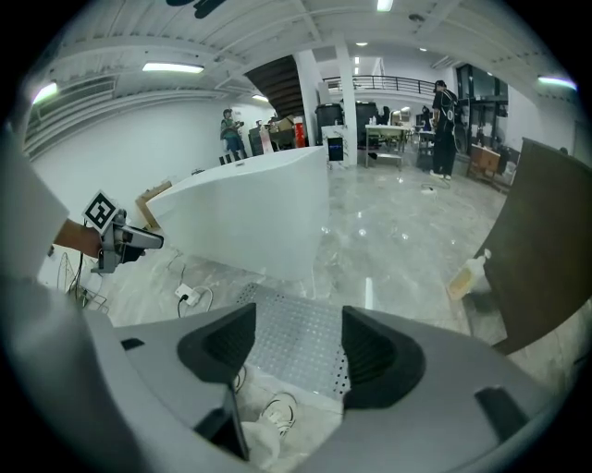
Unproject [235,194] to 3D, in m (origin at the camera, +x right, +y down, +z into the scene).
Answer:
(-0.231, -0.156, 0.467)

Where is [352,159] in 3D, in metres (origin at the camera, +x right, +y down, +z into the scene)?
(1.084, -1.579, 2.499)

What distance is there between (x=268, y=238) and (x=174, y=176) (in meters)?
3.348

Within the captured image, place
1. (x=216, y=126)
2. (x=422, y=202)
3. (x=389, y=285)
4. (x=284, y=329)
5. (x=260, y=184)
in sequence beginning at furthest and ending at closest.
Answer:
(x=216, y=126) → (x=422, y=202) → (x=389, y=285) → (x=284, y=329) → (x=260, y=184)

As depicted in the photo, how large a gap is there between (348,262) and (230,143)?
4.571m

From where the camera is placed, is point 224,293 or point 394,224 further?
point 394,224

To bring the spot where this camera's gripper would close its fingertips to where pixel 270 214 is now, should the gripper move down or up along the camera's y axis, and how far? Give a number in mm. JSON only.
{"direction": "up", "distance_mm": 133}

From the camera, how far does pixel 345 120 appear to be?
2146 millimetres

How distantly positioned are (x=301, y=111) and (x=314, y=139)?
180.4 cm

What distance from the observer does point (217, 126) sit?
3104 mm

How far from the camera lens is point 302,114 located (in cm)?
312.5

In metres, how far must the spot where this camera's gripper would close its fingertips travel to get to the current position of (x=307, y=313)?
0.565

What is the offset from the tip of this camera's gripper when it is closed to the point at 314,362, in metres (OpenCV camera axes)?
(0.063, 0.424, 0.315)

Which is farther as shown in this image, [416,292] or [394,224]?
[394,224]

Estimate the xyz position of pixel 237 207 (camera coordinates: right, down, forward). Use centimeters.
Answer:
(-24.0, -11.6, 50.7)

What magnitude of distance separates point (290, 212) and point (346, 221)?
29.24 inches

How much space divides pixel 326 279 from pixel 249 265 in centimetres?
45.5

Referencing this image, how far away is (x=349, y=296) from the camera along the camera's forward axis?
619 mm

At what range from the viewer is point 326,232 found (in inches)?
40.31

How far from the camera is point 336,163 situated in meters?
2.403

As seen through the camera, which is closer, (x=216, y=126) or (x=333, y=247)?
(x=333, y=247)

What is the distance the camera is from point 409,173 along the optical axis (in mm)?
1983

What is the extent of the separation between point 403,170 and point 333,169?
1.373m

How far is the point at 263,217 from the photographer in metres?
0.499

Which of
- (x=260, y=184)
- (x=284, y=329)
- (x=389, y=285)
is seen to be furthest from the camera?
(x=389, y=285)

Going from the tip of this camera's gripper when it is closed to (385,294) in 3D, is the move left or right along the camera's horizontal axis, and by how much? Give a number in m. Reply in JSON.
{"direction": "right", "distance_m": 0.423}

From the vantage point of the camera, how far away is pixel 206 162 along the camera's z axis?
314.2 cm
